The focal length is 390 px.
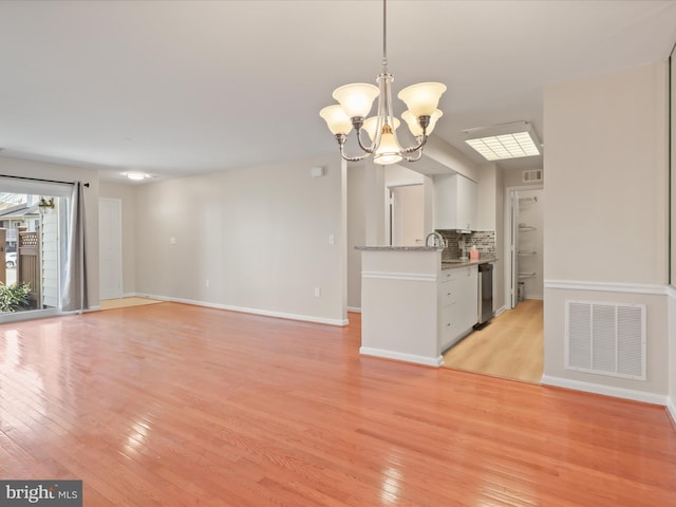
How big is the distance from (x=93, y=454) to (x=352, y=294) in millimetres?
4725

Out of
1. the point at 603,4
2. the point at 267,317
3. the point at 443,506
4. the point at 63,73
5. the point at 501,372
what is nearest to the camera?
the point at 443,506

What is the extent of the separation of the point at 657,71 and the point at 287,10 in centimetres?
257

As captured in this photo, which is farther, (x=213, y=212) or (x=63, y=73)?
(x=213, y=212)

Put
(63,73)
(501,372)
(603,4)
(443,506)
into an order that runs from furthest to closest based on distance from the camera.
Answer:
(501,372)
(63,73)
(603,4)
(443,506)

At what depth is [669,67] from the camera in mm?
2623

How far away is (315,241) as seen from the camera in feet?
18.5

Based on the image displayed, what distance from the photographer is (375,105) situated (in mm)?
3465

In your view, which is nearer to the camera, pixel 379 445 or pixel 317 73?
pixel 379 445

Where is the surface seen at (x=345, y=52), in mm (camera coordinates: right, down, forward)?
(52, -1316, 2521)

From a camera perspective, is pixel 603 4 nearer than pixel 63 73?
Yes

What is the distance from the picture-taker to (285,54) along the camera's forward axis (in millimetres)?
2535

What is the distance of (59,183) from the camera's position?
6105 millimetres

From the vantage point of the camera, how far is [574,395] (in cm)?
285

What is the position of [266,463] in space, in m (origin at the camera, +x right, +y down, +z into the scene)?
(-0.37, 1.08, 1.98)

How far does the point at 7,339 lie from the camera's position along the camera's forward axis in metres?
4.64

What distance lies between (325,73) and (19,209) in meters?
5.80

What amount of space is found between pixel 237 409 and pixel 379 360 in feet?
5.07

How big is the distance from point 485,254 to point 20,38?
234 inches

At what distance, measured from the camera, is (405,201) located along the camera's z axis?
6.89 m

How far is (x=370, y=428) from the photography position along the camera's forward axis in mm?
2350

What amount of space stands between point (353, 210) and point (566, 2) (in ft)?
15.2

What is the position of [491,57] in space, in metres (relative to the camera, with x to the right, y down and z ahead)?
(1.04, -1.33, 2.61)
